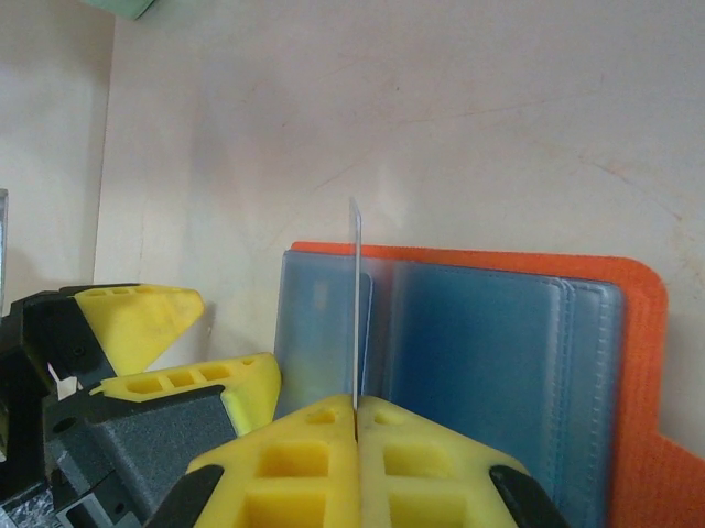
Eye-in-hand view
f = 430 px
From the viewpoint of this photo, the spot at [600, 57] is 10.1 cm away.
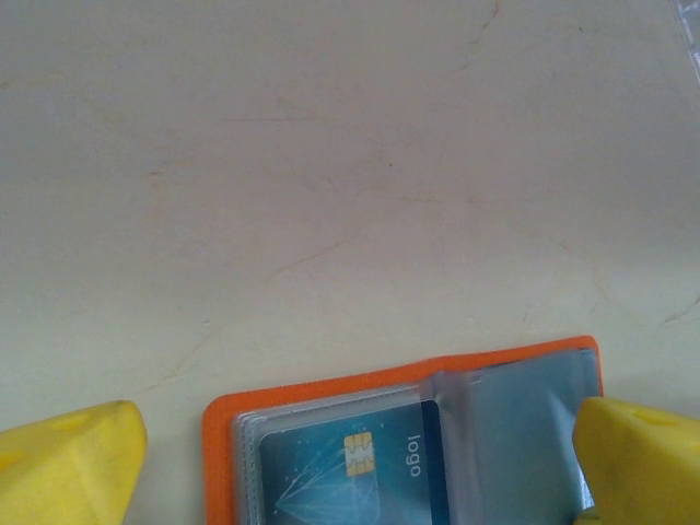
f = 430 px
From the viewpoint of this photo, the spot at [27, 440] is 7.3 cm away.
